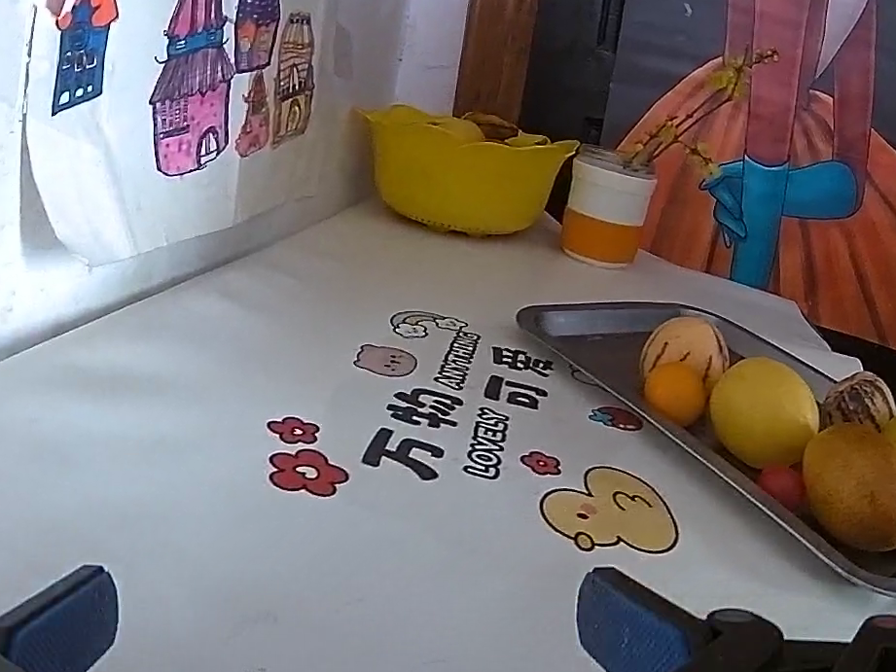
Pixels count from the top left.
A hand reaching in from which edge of the photo is less likely to knock the steel tray near (603, 340), left or right? Left.
For the sentence 'the orange fruit near (673, 388) is ___ than the yellow bowl near (436, 169)', which word would give a wrong statement, smaller or bigger? Bigger.
Hit the steel tray near (603, 340) sideways toward the nearest side edge of the frame. Which way is that, left or right? Right.
